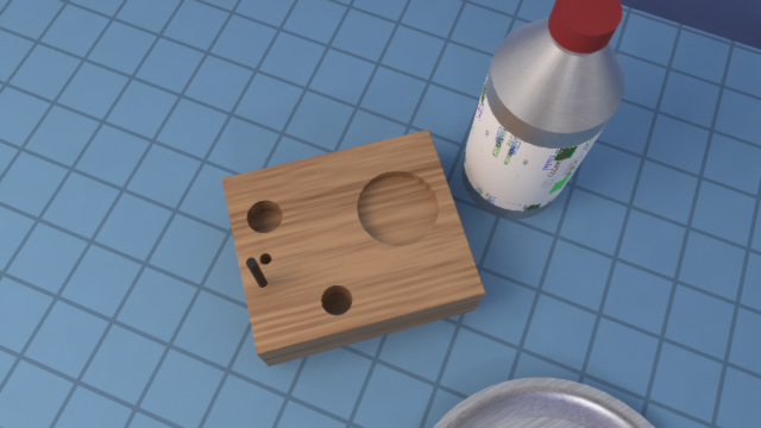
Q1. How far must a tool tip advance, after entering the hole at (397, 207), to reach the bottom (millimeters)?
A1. 8 mm

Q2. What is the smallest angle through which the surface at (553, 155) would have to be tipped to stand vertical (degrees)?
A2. 0 degrees

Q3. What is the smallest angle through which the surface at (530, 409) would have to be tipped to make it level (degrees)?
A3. 16 degrees

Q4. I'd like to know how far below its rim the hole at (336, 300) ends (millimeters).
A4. 22 mm

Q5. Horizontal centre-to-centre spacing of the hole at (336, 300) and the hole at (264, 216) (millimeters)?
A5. 67 mm

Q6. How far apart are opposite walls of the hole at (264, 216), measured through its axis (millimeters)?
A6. 21 mm

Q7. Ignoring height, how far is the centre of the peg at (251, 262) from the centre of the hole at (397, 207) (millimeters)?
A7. 91 mm

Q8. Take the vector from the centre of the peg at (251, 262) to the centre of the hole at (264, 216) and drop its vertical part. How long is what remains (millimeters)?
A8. 41 mm

